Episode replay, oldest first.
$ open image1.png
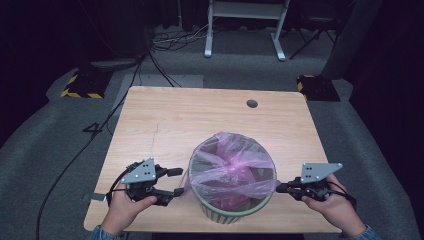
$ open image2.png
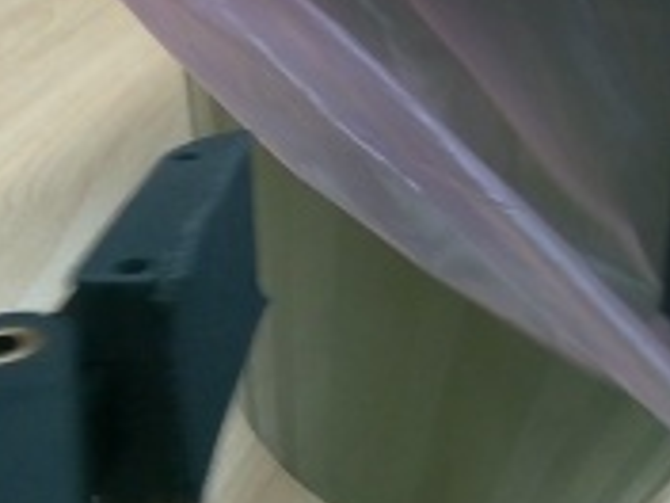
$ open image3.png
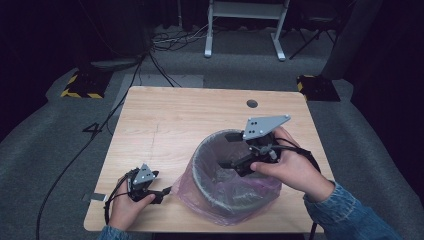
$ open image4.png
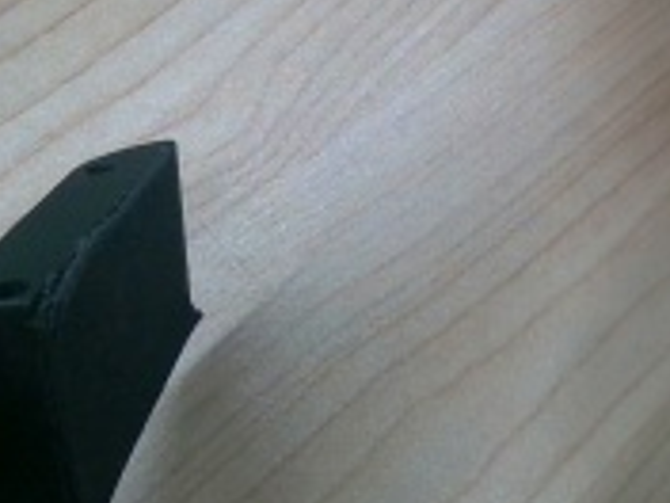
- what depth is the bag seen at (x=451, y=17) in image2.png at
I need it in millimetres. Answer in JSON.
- {"value_mm": 109}
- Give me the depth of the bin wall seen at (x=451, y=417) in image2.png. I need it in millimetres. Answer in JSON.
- {"value_mm": 183}
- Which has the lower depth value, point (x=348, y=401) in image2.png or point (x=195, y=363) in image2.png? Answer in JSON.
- {"value": "point (x=195, y=363) in image2.png"}
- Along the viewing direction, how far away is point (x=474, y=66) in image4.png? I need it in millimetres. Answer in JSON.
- {"value_mm": 131}
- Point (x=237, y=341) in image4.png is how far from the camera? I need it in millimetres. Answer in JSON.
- {"value_mm": 112}
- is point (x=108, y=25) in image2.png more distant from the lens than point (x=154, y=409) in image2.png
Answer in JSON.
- {"value": true}
